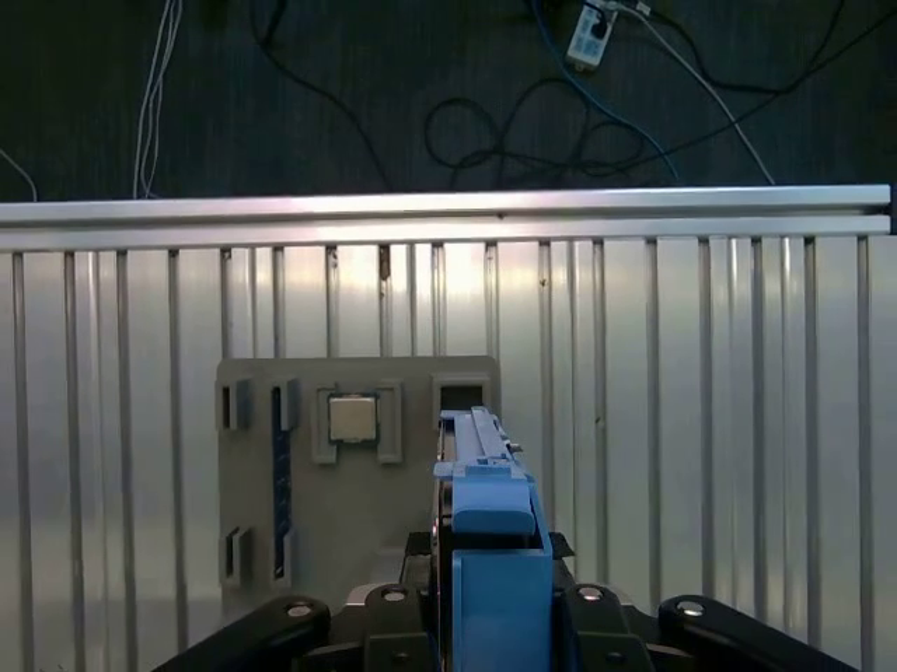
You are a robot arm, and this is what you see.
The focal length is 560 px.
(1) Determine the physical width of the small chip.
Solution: 3.3 cm
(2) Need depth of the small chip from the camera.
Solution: 39.5 cm
